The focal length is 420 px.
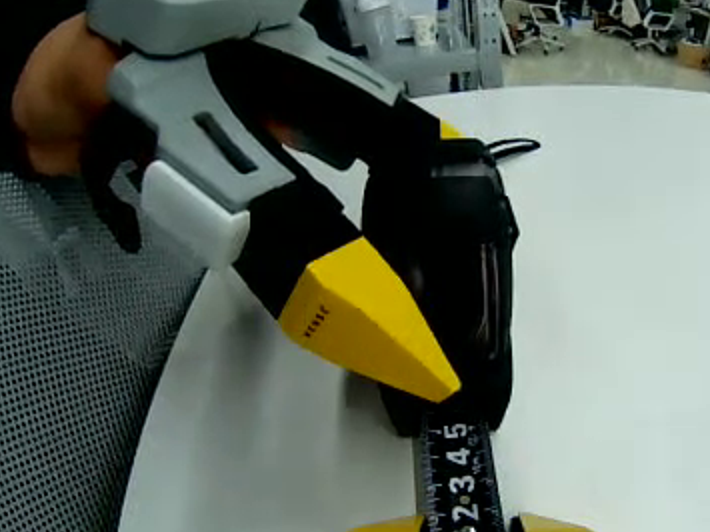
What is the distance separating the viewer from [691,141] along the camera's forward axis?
0.915 ft

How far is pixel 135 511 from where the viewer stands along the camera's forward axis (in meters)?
0.146

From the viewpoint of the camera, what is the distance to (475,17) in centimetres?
80.2

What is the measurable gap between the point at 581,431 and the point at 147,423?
195 mm

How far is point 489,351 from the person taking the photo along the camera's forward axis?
0.116 m

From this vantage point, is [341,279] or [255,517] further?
[255,517]

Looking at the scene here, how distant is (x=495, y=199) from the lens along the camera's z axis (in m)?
0.114

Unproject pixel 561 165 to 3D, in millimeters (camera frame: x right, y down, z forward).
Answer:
(144, -77, 275)

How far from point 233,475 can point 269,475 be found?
17 millimetres

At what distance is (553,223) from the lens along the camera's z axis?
0.223 metres

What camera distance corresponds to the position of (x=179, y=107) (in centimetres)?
10.8

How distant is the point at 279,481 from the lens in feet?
0.471

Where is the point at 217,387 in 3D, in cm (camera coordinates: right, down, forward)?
(-6.8, 5.4, 19.0)

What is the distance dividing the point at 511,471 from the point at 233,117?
14.3 centimetres

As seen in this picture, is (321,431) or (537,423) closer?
(537,423)

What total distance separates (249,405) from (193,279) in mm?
127

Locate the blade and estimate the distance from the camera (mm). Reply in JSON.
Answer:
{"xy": [461, 491], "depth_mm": 109}

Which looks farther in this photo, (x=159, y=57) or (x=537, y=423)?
(x=537, y=423)
